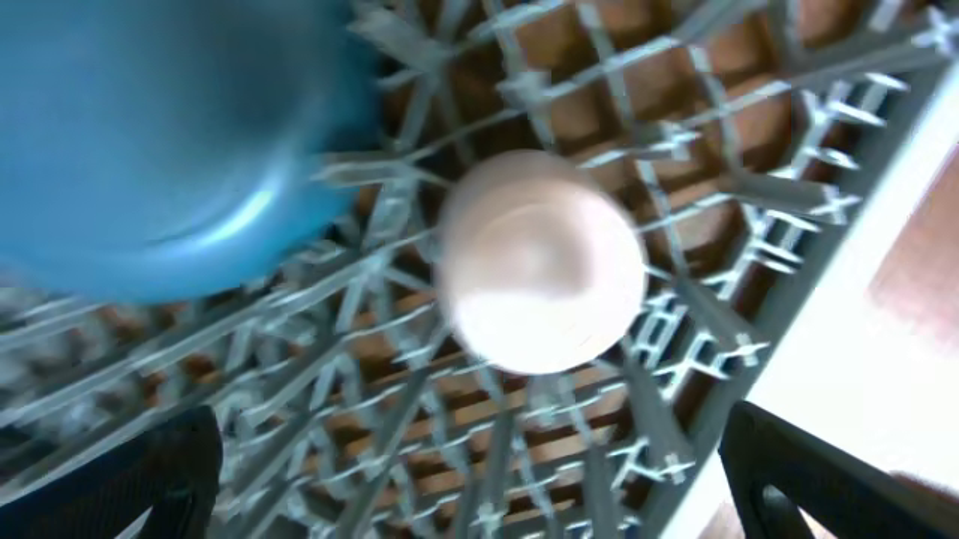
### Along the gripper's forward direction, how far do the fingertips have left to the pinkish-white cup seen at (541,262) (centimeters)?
about 4.8 cm

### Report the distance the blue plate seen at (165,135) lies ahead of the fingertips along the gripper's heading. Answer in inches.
about 4.0 in

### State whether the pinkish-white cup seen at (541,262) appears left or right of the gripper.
right

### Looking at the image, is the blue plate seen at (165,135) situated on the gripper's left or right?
left

